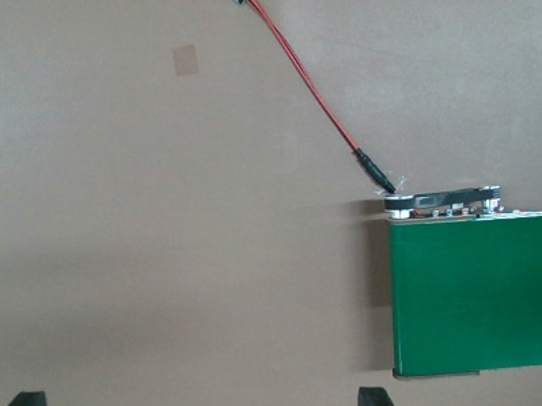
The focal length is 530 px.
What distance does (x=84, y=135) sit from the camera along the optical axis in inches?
21.26

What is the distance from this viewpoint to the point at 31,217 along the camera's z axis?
0.544 m

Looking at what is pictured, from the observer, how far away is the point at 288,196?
56.2 cm

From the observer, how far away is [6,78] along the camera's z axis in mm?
528

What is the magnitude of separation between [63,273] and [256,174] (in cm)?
23.3

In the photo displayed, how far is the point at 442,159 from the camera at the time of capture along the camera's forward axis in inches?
22.40

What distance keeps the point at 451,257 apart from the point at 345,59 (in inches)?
8.88

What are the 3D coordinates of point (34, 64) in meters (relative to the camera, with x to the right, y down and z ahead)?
(-0.245, -0.144, 0.529)

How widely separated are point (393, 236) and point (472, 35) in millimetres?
232

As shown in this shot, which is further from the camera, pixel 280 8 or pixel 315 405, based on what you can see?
pixel 315 405

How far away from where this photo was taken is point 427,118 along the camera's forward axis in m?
0.563

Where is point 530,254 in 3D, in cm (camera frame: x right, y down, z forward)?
(24.5, 4.9, 51.2)

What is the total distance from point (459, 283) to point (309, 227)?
0.158m

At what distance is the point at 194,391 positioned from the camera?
1.890 feet

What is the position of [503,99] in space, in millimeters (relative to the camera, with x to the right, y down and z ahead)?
(244, -109, 567)

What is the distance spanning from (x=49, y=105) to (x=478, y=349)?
494 millimetres

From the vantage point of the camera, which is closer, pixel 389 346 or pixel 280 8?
pixel 280 8

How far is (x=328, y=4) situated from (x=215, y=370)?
0.407 metres

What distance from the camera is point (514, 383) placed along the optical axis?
23.74 inches

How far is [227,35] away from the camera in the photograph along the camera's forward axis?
21.26 inches

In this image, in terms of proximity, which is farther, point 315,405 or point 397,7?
point 315,405
